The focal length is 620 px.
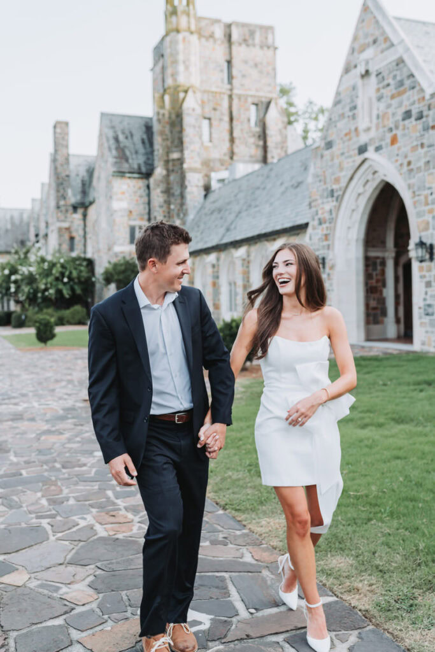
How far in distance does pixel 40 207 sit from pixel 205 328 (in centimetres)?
5946

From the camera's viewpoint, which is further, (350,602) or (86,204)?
(86,204)

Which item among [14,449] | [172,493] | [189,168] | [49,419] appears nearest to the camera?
[172,493]

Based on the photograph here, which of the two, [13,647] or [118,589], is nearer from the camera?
[13,647]

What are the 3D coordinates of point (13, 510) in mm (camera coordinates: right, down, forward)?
(-1737, 1577, 5293)

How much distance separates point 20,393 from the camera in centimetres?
1227

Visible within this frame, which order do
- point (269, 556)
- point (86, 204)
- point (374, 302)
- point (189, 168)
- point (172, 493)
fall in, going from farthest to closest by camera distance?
1. point (86, 204)
2. point (189, 168)
3. point (374, 302)
4. point (269, 556)
5. point (172, 493)

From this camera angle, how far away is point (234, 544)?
14.7ft

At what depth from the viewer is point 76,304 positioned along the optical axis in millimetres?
41125

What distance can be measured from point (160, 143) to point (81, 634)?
35383 millimetres

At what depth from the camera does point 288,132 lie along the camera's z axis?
4184cm

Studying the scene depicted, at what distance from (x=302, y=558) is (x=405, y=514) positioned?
6.41 feet

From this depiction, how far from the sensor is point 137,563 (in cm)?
418

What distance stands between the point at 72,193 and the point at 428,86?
3599cm

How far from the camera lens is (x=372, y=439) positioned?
7.19 m

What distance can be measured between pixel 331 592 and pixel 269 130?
3631 centimetres

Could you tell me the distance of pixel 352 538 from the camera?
436 centimetres

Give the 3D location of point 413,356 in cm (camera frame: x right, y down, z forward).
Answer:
(435, 69, 1383)

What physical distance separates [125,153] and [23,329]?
492 inches

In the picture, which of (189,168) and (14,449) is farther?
(189,168)

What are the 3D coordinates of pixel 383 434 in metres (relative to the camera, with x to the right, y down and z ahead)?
(1.98, 1.29, 7.40)

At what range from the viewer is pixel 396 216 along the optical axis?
1900cm

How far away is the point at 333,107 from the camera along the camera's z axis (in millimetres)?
17766
